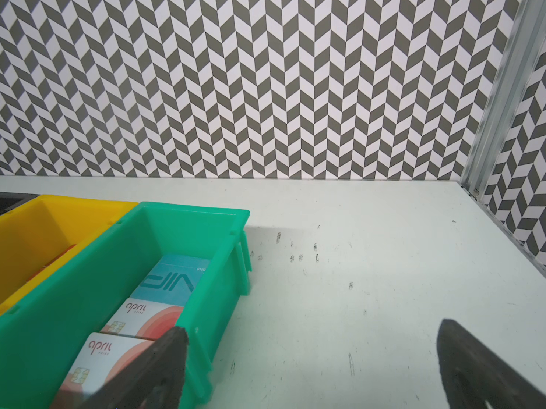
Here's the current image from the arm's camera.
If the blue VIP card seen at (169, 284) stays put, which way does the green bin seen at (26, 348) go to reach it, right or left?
right

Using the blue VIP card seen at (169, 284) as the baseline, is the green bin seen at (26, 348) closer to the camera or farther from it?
closer

